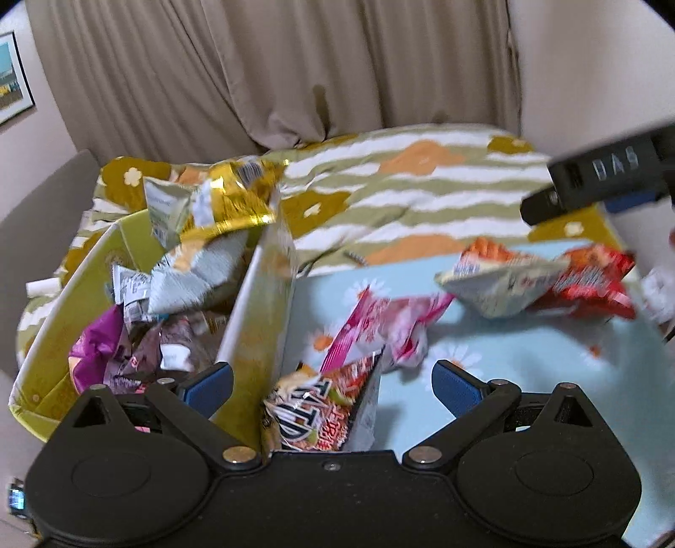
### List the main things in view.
Packets, a bin, a flowered tabletop, black gripper parts, a patterned bedspread, a curtain, a framed picture

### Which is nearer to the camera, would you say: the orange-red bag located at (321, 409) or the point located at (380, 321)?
The orange-red bag is the nearer one.

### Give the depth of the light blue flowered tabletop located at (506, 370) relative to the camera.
Around 0.25 meters.

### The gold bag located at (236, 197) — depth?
It's roughly 0.23 meters from the lens.

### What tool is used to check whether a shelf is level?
A spirit level

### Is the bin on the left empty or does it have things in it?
It has several packets piled inside it.

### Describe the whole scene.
Several shiny snack-style packets lie on a light blue surface with a daisy pattern, and more are piled in a yellowish-green bin on the left. Black gripper parts with blue pads are at the bottom of the view, and another black device reaches in from the right. Behind them are a striped, flowered bedspread and a brownish-grey curtain.

